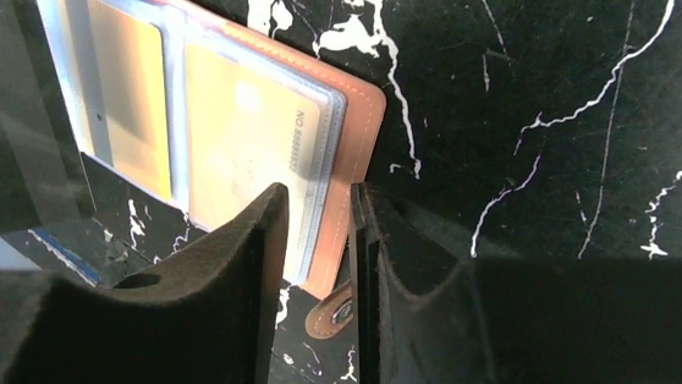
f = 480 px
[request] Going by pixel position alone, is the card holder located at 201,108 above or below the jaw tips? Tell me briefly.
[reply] The card holder located at 201,108 appears above the jaw tips in the image.
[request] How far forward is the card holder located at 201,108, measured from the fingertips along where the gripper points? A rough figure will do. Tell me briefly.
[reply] Still 36mm.
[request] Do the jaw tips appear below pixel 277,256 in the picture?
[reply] No.
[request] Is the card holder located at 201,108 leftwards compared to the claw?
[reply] yes
